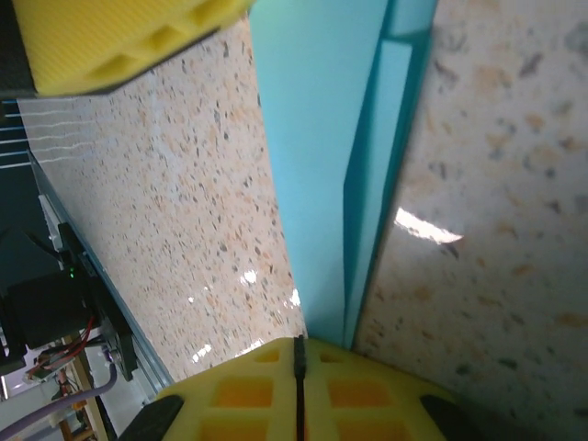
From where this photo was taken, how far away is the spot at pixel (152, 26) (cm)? Around 6.0 cm.
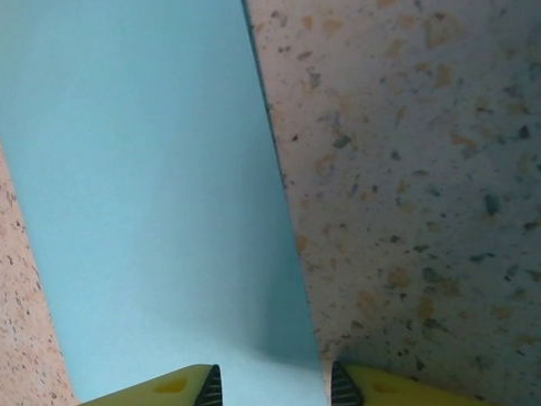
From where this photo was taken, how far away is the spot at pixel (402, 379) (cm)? Around 7.9 cm.
